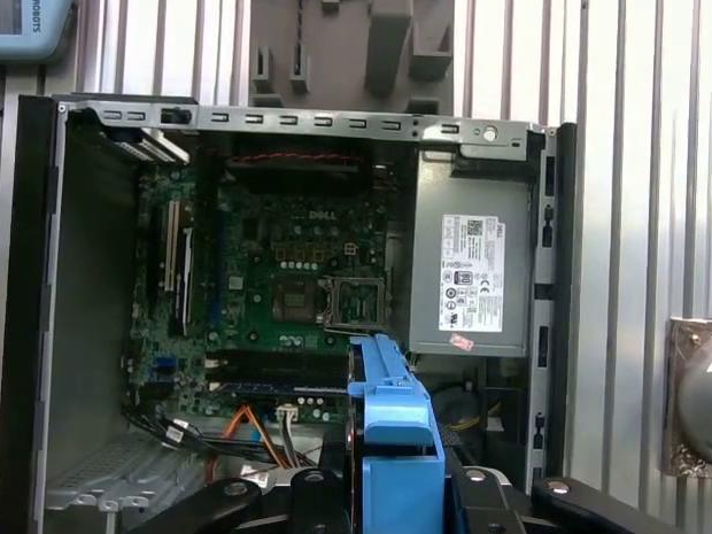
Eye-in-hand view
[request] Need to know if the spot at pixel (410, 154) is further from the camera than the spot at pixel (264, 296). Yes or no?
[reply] no
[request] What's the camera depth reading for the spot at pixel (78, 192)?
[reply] about 13.4 inches
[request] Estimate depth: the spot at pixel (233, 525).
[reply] about 3.9 inches
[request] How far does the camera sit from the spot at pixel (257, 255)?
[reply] about 17.5 inches
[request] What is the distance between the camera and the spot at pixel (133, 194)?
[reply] about 17.3 inches
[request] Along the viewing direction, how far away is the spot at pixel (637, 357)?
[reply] about 18.3 inches
